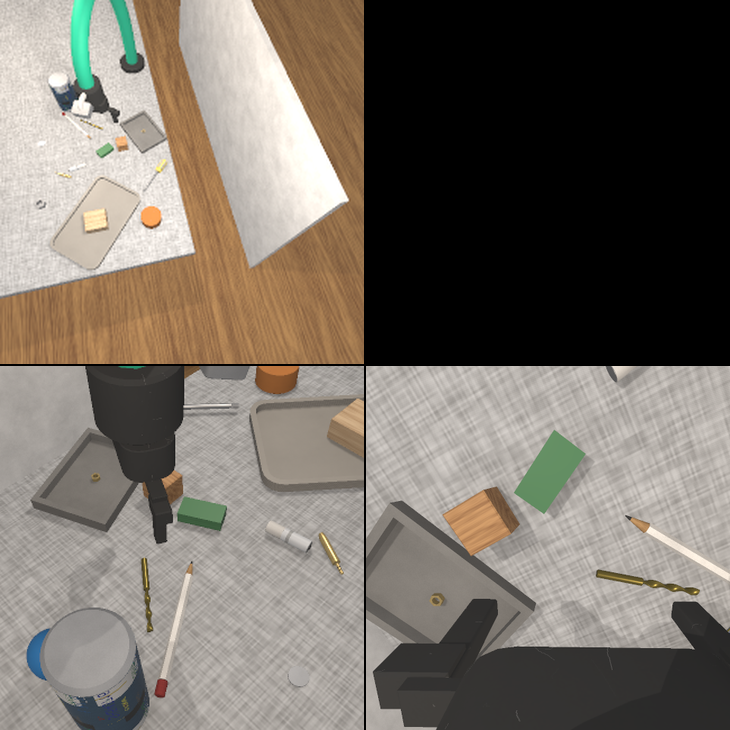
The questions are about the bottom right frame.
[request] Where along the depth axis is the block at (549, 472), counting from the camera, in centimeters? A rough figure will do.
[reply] about 18 cm
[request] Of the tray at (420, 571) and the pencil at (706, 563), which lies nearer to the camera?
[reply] the pencil
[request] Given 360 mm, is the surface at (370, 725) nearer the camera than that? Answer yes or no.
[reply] no
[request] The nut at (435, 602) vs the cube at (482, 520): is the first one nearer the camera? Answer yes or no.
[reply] no
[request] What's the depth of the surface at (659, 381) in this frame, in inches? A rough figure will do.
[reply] about 7 in
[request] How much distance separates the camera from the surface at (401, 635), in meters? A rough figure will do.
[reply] about 0.23 m
